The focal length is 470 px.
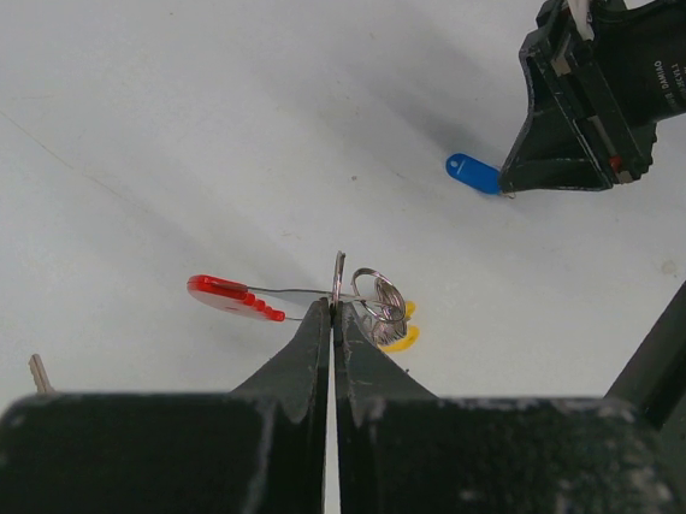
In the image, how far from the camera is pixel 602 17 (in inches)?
8.85

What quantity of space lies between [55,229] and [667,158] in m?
0.49

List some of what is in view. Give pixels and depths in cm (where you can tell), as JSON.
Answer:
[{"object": "keyring", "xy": [376, 301]}, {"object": "bare silver key blade", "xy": [39, 373], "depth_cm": 32.6}, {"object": "red tag", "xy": [231, 296]}]

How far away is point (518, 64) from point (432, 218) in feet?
0.54

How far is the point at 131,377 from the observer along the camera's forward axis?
1.083 feet

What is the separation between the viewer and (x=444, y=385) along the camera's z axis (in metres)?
0.34

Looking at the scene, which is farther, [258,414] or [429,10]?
[429,10]

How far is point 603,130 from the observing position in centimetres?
25.3

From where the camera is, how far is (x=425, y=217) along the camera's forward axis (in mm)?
369

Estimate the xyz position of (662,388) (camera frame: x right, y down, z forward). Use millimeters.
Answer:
(237, 97, 348)

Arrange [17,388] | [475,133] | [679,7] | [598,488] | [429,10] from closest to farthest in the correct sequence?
[598,488]
[679,7]
[17,388]
[475,133]
[429,10]

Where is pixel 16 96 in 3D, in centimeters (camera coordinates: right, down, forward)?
(-26.8, -13.1, 37.8)

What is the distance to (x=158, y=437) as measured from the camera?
0.108 feet

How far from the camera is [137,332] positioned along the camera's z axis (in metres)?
0.34

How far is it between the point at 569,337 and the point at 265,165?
0.27 metres

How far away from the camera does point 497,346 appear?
1.140ft

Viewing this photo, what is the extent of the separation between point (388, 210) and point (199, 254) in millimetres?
149

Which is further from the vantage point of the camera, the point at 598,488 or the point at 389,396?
the point at 389,396
